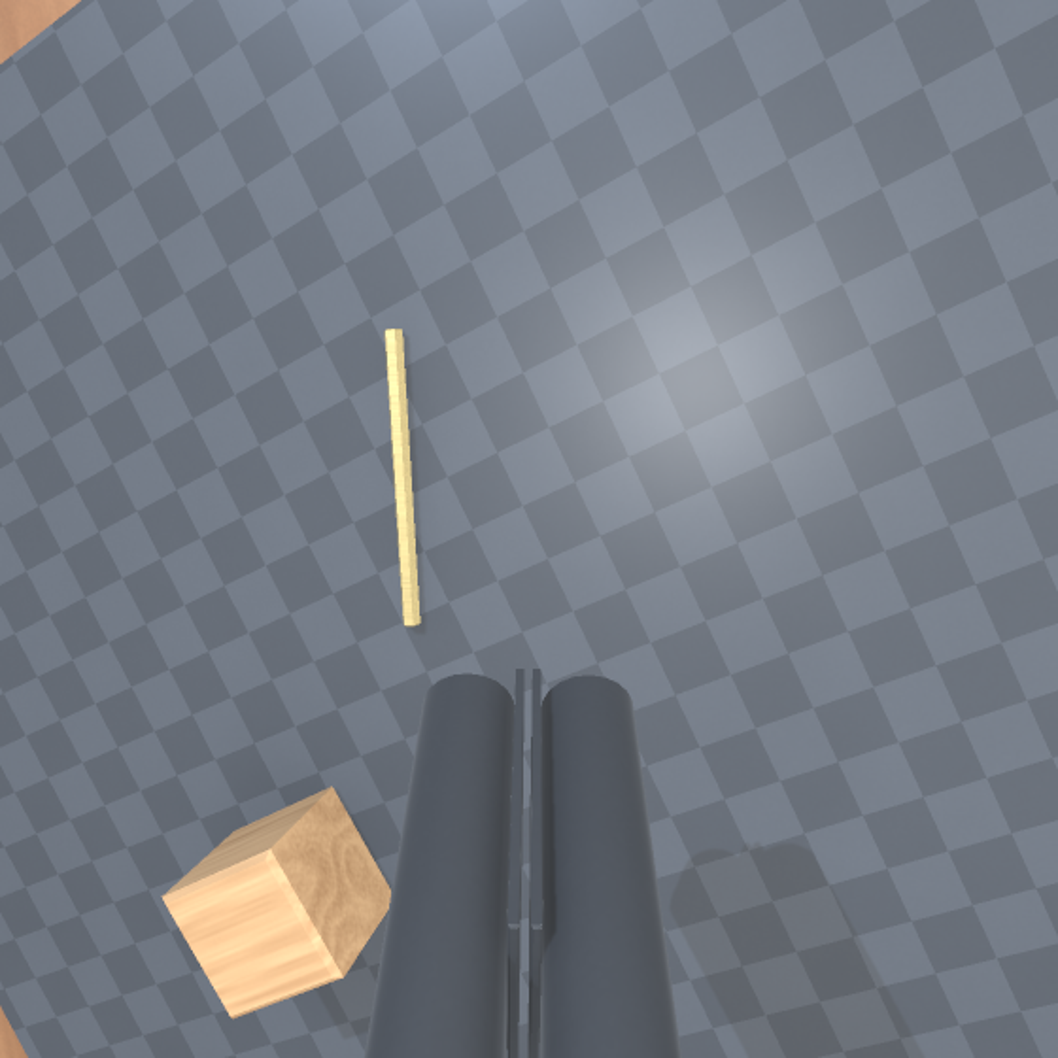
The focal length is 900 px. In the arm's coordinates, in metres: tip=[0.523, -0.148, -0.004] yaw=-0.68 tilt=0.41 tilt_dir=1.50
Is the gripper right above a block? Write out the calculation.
Block: pixel (282, 904)
Going straight down, the gripper lands at: (602, 609)
Offset right in the image ≈ -0.053 m
Offset up in the image ≈ -0.053 m
Image right, in the arm's axes = (cos(yaw), sin(yaw)) = (cos(-0.68), sin(-0.68)) = (0.778, -0.629)
Image up, in the arm's axes = (-sin(yaw), cos(yaw)) = (0.629, 0.778)
Move = offset right × image right + offset up × image up = -0.053 × (0.778, -0.629) + (-0.053) × (0.629, 0.778) = (-0.075, -0.008) m
Target = tip + move = (0.523, -0.148) + (-0.075, -0.008) = (0.448, -0.156) m
Distance to move = √((-0.075)² + (-0.008)²) = 0.075 m
Lined up (within 0.02 m)? 0.075 ≥ 0.02, so no
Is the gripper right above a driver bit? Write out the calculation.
Driver bit: pixel (403, 475)
Going straight down, the gripper lands at: (602, 609)
Offset right in the image ≈ -0.039 m
Offset up in the image ≈ 0.024 m
Image right, in the arm's axes = (cos(yaw), sin(yaw)) = (cos(-0.68), sin(-0.68)) = (0.778, -0.629)
Image up, in the arm's axes = (-sin(yaw), cos(yaw)) = (0.629, 0.778)
Move = offset right × image right + offset up × image up = -0.039 × (0.778, -0.629) + 0.024 × (0.629, 0.778) = (-0.015, 0.043) m
Target = tip + move = (0.523, -0.148) + (-0.015, 0.043) = (0.508, -0.105) m
Distance to move = √((-0.015)² + 0.043²) = 0.046 m
Lined up (within 0.02 m)? 0.046 ≥ 0.02, so no
